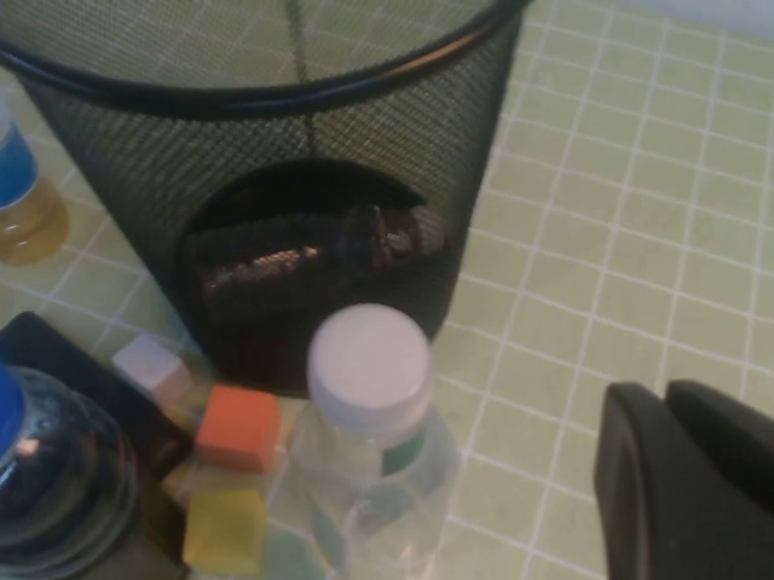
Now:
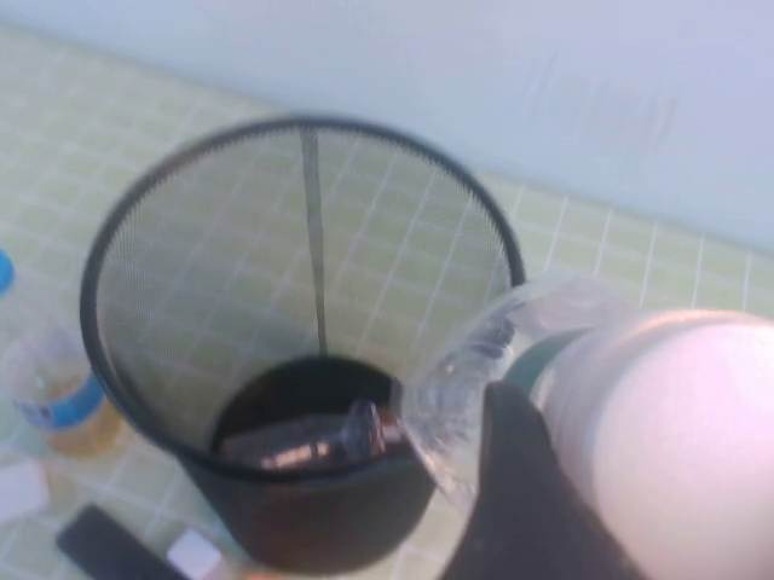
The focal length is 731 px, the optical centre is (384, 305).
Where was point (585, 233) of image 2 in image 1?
[640, 41]
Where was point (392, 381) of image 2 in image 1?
[398, 185]
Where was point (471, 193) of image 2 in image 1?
out of view
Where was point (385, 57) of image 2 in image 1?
out of view
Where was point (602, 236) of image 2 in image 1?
[660, 44]
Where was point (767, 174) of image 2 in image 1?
out of view
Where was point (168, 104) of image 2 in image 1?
out of view
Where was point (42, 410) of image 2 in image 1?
out of view
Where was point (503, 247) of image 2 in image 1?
out of view
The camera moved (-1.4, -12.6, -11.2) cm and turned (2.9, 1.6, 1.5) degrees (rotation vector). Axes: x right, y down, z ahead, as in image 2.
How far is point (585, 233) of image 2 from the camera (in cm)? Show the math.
Match in image 1: (640, 41)
Lens distortion: small
Corrected for the turn = (640, 41) rotated by (-2.9, -1.6, -1.5) degrees = (607, 78)
Parallax in y = 78 - 233 = -155 px
Pixels from centre = 78 - 305 = -227 px
Depth = (focal length × move down - pixels from centre × move ahead) / parallax = (731 × (-12.6) - (-227) × (-11.2)) / (-155) = (-9210.6 - 2542.4) / (-155) = -11753 / (-155) = 75.8 cm
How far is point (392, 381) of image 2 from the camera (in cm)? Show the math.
Match in image 1: (398, 185)
Lens distortion: small
Corrected for the turn = (398, 185) rotated by (-2.9, -1.6, -1.5) degrees = (375, 223)
Parallax in y = 223 - 381 = -158 px
Pixels from centre = 223 - 305 = -82 px
Depth = (focal length × move down - pixels from centre × move ahead) / parallax = (731 × (-12.6) - (-82) × (-11.2)) / (-158) = (-9210.6 - 918.4) / (-158) = -10129 / (-158) = 64.1 cm
